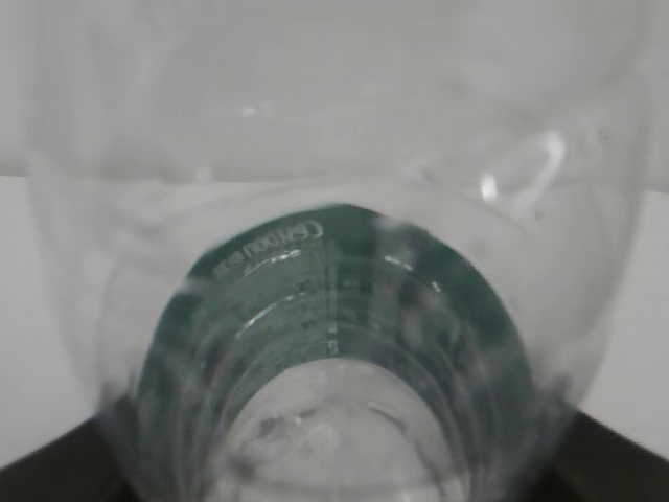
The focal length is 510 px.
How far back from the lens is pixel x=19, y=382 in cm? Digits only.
27.5
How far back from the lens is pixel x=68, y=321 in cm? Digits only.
31.3
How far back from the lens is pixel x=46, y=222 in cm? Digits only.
39.3
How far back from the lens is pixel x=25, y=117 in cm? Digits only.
42.6
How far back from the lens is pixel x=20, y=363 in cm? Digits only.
28.6
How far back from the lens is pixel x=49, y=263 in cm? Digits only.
35.8
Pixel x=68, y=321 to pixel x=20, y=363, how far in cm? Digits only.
3.5
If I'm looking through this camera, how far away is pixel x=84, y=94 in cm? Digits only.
40.2
